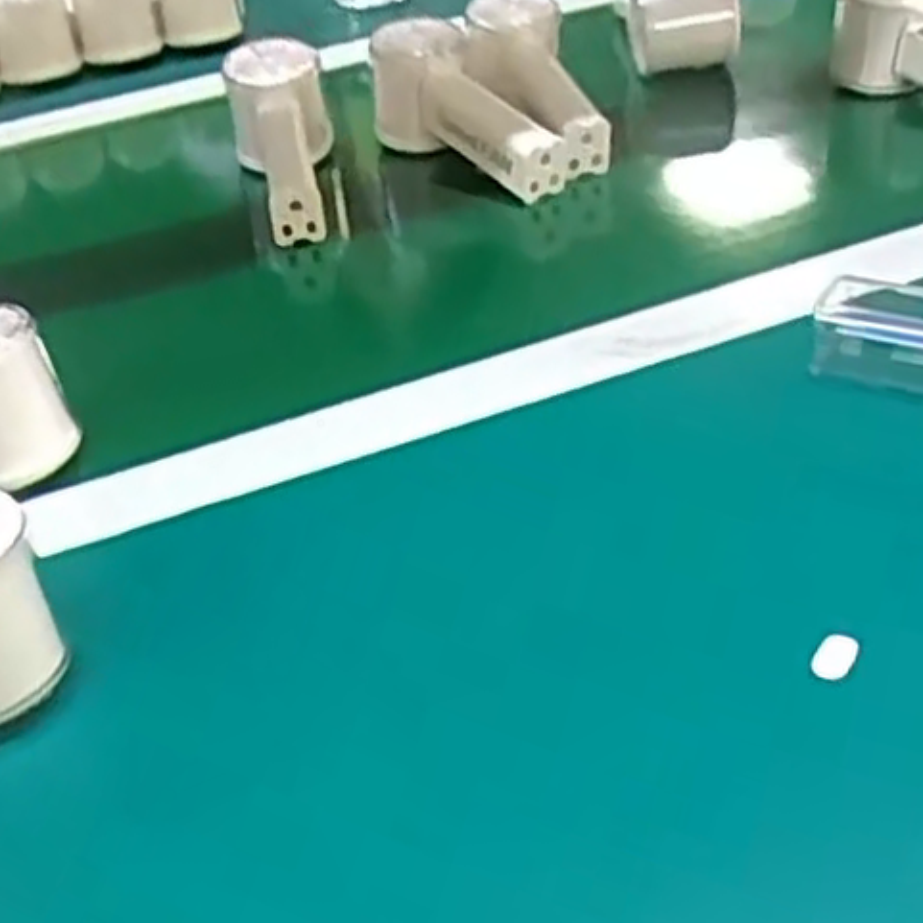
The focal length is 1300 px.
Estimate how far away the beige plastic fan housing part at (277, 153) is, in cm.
72.4
